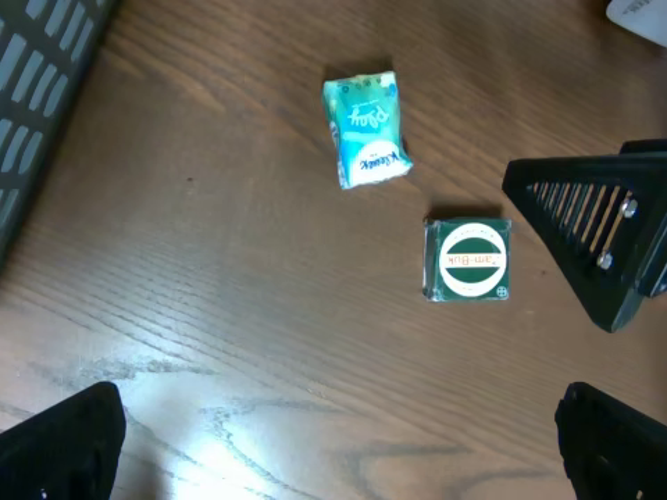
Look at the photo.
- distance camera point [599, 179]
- Looks like 16.6 cm.
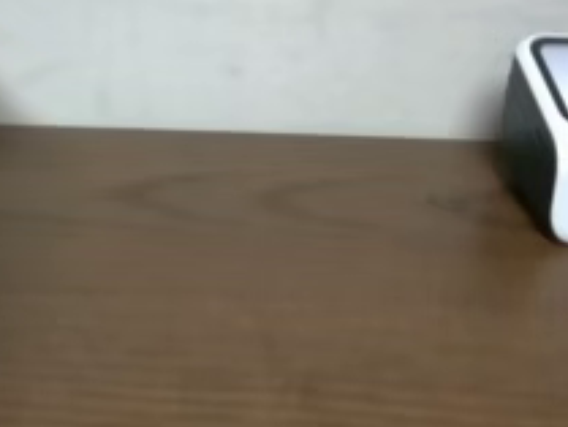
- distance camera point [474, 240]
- Looks like 51.8 cm.
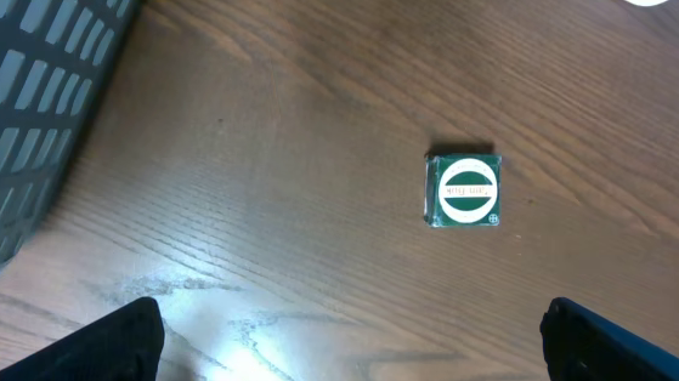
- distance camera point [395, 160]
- Looks like 35.6 cm.
